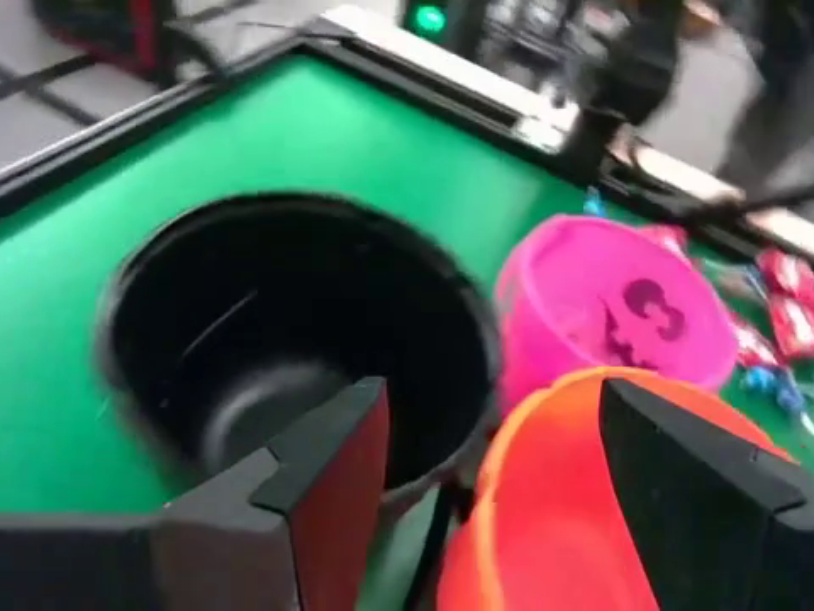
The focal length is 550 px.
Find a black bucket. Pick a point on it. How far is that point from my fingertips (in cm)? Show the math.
Where the fingertips would meet: pixel (502, 406), depth ≈ 11.0 cm
Black bucket: pixel (287, 296), depth ≈ 33.5 cm
Ahead = object depth - fingertip depth = 33.5 - 11.0 = 22.5 cm
Right of the fingertips ≈ -11.0 cm
Down from the fingertips ≈ -2.8 cm
Distance = √(ahead² + right² + down²) = √(22.5² + (-11.0)² + (-2.8)²) = 25.2 cm
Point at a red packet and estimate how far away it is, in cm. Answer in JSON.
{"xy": [789, 274], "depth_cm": 56.5}
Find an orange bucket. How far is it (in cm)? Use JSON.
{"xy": [540, 557], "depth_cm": 32.0}
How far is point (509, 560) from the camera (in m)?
0.314
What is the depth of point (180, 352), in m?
0.303
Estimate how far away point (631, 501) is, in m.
0.092
